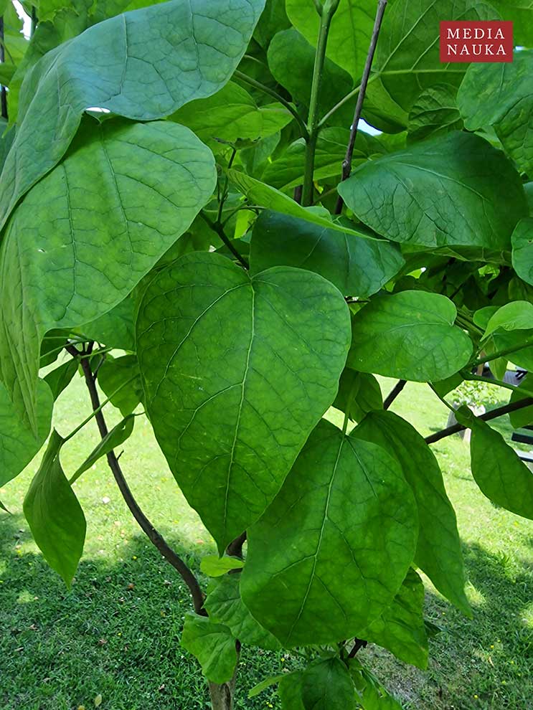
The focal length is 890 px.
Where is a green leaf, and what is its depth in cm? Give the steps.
Position in the image: (236, 379)
Edges: (221, 551), (247, 273)
Apparent size = √((247 - 221)² + (551 - 273)²) = 279 px
Real size ≈ 22.0 cm
Depth = focal length × real size / apparent size = 890 × 22.0 / 279 = 70.2 cm
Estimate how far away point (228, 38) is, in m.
0.700
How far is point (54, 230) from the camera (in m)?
0.648
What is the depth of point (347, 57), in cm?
94.8
